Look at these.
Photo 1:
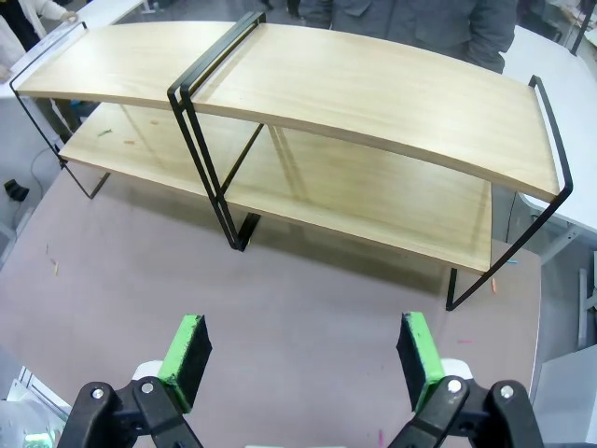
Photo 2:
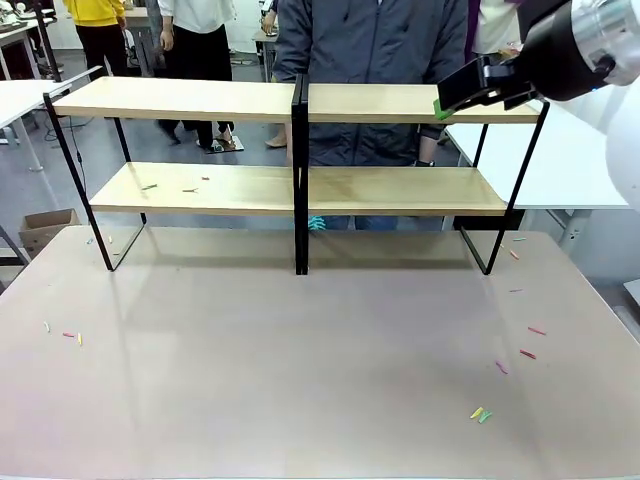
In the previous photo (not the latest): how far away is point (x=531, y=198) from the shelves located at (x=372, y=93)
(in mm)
568
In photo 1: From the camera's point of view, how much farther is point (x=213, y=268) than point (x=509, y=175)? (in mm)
332
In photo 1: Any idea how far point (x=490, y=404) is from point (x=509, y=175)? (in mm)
261
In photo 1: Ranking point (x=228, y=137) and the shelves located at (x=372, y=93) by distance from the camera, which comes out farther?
point (x=228, y=137)
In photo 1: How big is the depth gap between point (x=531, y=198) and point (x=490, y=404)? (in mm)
569
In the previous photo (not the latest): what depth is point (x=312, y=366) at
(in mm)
515
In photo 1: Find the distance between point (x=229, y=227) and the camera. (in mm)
548
